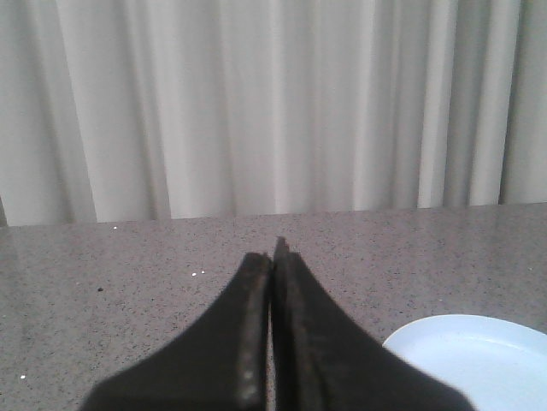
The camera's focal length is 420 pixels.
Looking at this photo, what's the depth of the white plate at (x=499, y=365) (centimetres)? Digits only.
37.1
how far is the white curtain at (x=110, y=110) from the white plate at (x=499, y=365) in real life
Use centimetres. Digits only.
60.9
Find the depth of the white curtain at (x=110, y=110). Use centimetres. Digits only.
66.5
